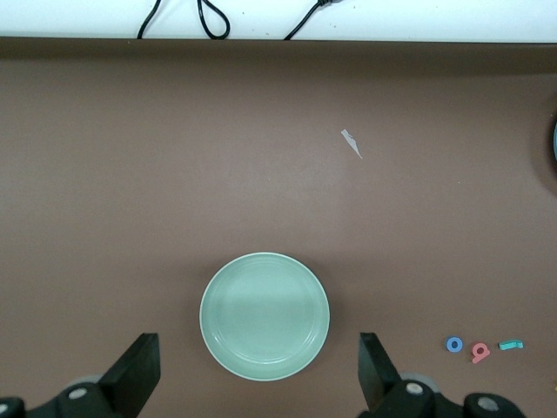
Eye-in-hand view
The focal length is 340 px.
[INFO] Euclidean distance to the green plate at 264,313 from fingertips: 38.6 cm
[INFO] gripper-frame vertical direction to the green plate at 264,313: down
